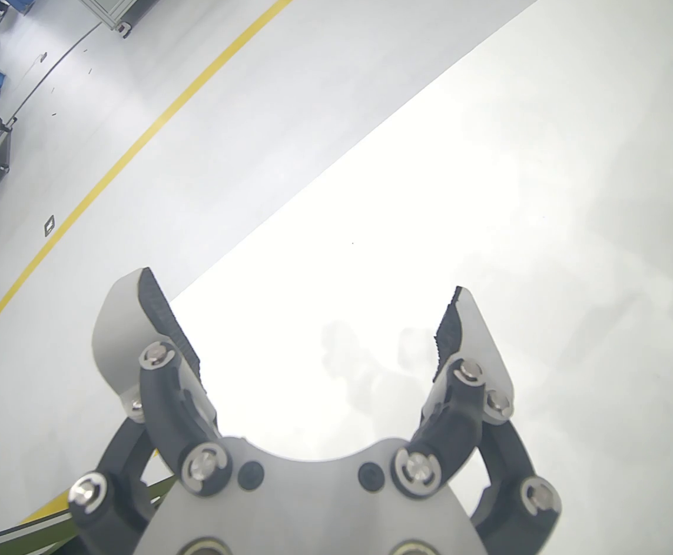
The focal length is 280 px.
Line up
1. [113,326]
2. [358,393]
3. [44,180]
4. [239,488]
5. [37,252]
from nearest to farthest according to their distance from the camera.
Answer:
[239,488] → [113,326] → [358,393] → [37,252] → [44,180]

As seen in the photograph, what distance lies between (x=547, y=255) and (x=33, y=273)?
232.2 centimetres

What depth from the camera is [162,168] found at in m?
1.347

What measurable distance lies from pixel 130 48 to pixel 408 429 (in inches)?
110.17

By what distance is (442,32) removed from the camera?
1.035 metres

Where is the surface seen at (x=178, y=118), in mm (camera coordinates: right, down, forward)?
(-841, -853, 1405)

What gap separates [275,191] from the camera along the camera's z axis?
1.105m

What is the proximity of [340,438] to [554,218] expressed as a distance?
262 millimetres

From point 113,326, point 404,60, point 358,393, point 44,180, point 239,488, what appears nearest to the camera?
point 239,488

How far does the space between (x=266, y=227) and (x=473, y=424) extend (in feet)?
0.946

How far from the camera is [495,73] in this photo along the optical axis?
0.281 metres

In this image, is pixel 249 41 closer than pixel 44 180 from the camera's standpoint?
Yes

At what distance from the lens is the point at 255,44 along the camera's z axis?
1362 mm

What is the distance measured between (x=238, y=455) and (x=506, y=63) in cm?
38.9

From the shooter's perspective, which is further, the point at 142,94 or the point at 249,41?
the point at 142,94

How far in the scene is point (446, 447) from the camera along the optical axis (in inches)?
2.62

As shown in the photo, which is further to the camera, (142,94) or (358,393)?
(142,94)

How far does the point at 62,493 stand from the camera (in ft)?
3.430

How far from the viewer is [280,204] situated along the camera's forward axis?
1084 millimetres

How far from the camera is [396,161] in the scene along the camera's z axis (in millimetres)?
291

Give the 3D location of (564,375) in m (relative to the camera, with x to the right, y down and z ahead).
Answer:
(0.173, 0.074, 0.216)

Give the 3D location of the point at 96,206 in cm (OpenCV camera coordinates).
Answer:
(-133.9, -39.7, 143.1)

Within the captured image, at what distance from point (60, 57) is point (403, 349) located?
3.808m
